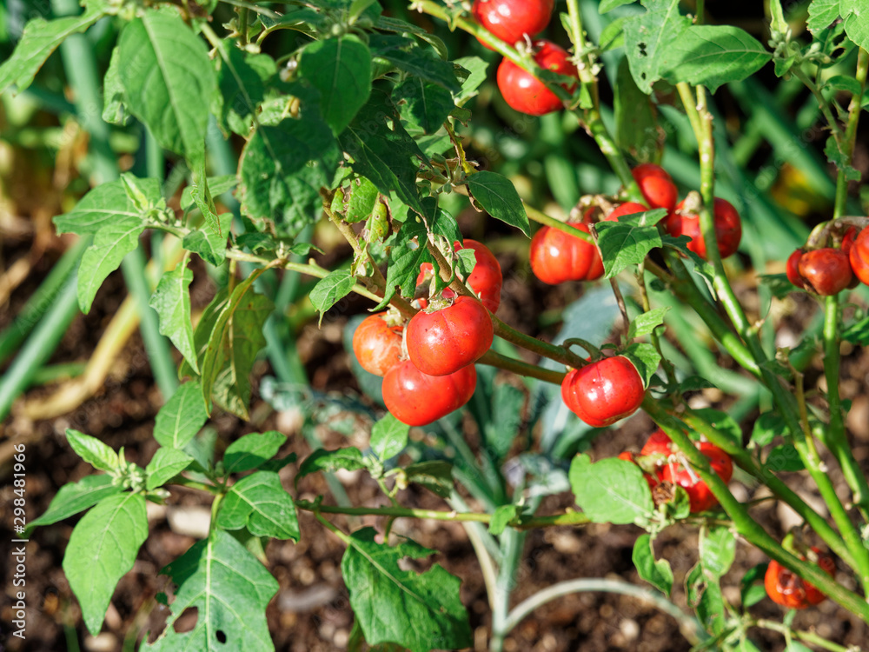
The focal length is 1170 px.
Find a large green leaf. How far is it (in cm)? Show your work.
Position in the image: (169, 81)
Edge pixels: (148, 11), (195, 163)
Span in pixels = sqrt((195 - 148)^2 + (163 - 11)^2) = 159 px
Real span ≈ 7.0 cm
Distance from the camera = focal length * real span / span in pixels = 1170 * 7.0 / 159 = 51.5 cm
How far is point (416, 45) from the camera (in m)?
0.60
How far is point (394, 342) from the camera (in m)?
0.70
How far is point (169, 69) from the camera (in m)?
0.52
